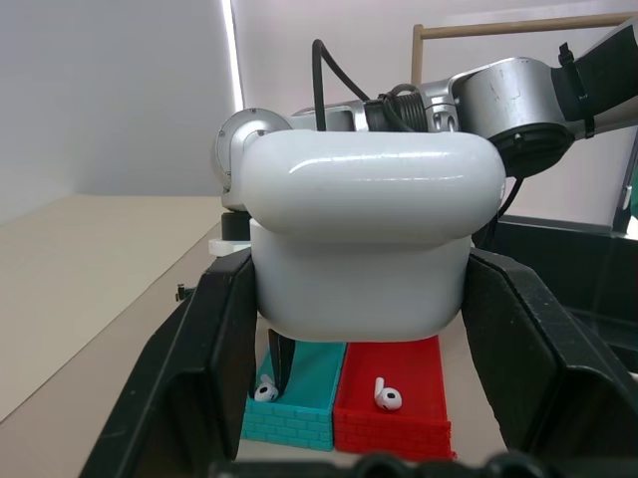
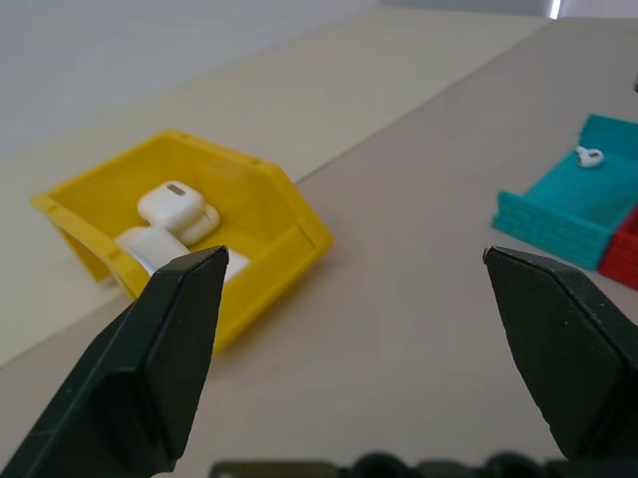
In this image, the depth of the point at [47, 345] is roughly 24.9 cm.
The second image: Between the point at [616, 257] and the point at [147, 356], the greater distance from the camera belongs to the point at [616, 257].
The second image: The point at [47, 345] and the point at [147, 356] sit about 24.5 cm from each other.
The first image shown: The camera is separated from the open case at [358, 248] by 8.5 cm.
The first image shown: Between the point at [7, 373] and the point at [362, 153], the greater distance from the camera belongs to the point at [7, 373].
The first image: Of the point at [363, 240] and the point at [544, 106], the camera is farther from the point at [544, 106].
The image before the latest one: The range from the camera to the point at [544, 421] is 6.4 cm.
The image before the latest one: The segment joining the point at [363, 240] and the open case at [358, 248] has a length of 0.6 cm.
